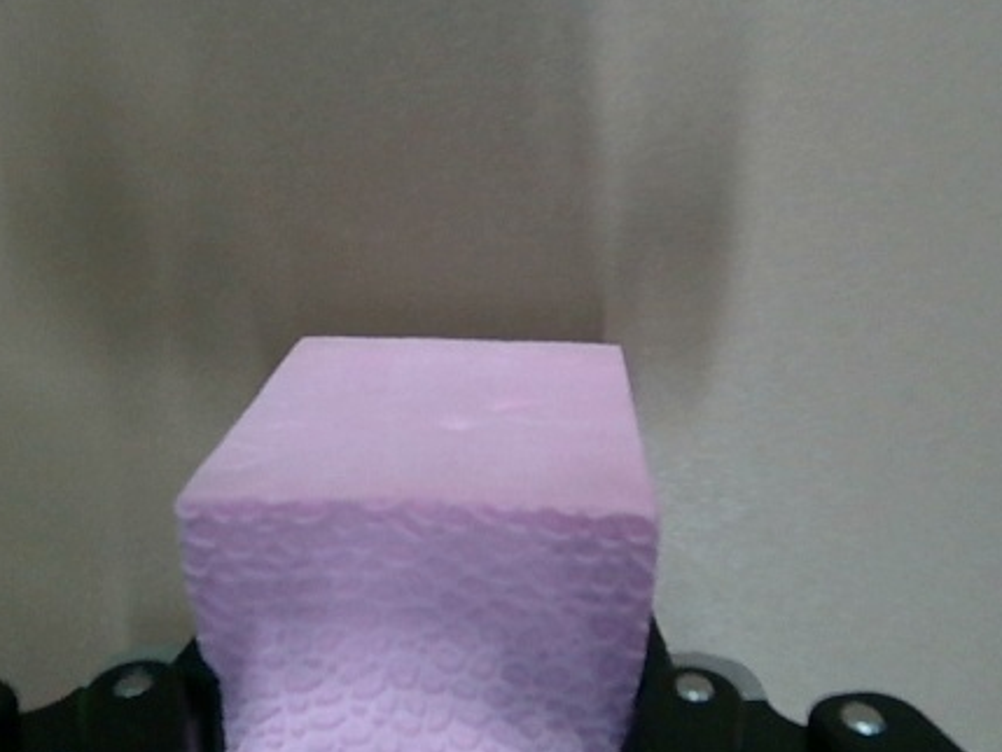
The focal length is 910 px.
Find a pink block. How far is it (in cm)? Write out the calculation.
Location: (419, 526)
Endpoints: (190, 589), (650, 589)
Apparent span = 650 - 190 = 460 px
Real span ≈ 5.7 cm
Distance = focal length · real span / apparent span = 910 · 5.7 / 460 = 11.3 cm
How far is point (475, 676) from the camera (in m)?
0.114
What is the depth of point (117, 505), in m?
0.195
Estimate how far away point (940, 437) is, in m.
0.184
